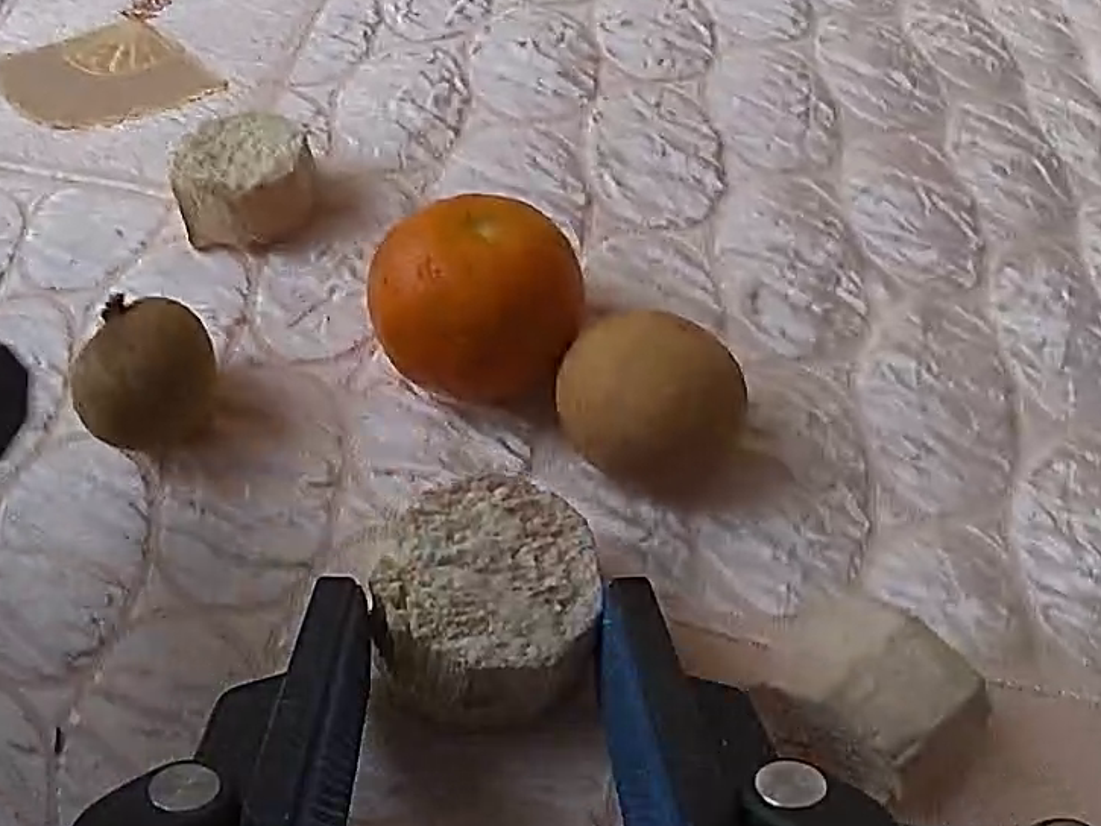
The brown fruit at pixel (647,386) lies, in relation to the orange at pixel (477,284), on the right side of it in the image.
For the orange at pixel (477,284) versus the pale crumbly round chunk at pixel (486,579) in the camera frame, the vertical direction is up.
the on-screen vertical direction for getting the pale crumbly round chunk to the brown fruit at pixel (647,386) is up
